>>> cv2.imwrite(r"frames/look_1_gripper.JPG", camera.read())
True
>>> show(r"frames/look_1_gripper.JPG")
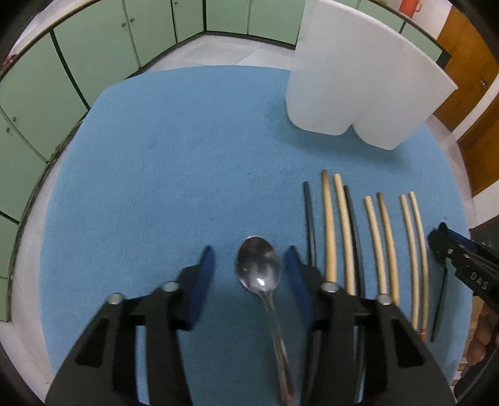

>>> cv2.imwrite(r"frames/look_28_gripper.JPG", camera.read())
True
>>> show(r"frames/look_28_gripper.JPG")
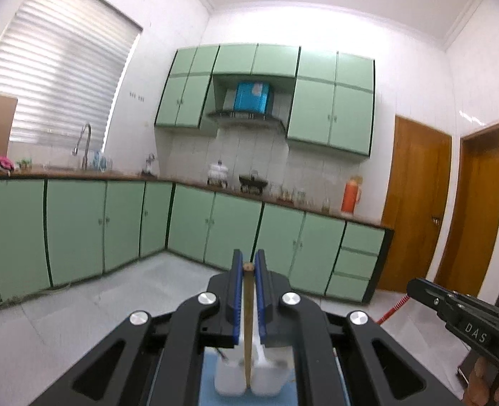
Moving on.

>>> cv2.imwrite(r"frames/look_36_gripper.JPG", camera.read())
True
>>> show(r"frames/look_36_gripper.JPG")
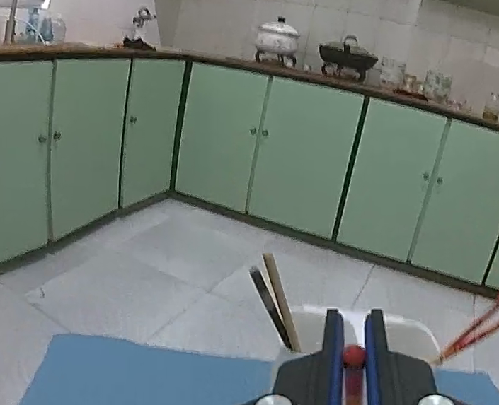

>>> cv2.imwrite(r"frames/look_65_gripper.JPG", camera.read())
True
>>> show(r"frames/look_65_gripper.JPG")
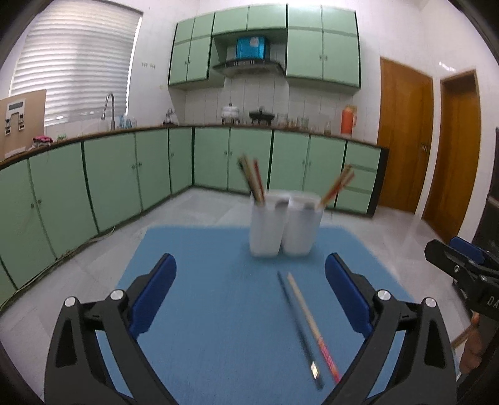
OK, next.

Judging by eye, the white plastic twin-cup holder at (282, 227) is 38.3 centimetres from the camera.
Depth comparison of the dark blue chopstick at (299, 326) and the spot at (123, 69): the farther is the spot at (123, 69).
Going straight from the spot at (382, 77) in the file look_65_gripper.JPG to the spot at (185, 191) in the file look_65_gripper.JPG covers 294.9 centimetres.
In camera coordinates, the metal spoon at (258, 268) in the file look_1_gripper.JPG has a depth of 12.2 centimetres.
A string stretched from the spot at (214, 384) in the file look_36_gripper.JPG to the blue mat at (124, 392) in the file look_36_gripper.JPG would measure 10.4 centimetres.
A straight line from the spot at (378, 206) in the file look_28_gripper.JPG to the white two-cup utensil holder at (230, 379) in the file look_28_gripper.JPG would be 237.5 centimetres long.
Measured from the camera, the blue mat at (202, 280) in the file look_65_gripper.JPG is 33.2 centimetres away.
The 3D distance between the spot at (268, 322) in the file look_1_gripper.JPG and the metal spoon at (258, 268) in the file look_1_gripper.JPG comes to 4.2 centimetres.
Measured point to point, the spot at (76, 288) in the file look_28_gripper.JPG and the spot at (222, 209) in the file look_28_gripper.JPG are 145.3 centimetres apart.
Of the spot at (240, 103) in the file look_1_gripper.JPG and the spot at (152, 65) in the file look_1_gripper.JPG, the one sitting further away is the spot at (152, 65) in the file look_1_gripper.JPG.
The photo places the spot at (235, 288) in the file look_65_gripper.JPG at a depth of 32.3 centimetres.
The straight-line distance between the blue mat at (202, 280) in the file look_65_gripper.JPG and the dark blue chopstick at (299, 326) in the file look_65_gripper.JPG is 19.1 centimetres.
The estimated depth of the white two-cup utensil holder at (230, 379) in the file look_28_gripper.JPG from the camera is 30.8 centimetres.
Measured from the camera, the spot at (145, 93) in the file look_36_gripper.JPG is 197.6 centimetres away.
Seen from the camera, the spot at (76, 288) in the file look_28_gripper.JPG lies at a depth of 109.0 centimetres.
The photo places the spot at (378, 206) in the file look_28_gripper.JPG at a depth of 214.5 centimetres.
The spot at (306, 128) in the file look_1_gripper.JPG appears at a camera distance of 17.5 centimetres.
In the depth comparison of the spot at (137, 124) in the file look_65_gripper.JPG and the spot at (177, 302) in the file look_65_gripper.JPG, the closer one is the spot at (177, 302) in the file look_65_gripper.JPG.
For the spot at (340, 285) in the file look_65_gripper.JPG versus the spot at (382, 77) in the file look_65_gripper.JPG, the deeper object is the spot at (382, 77) in the file look_65_gripper.JPG.
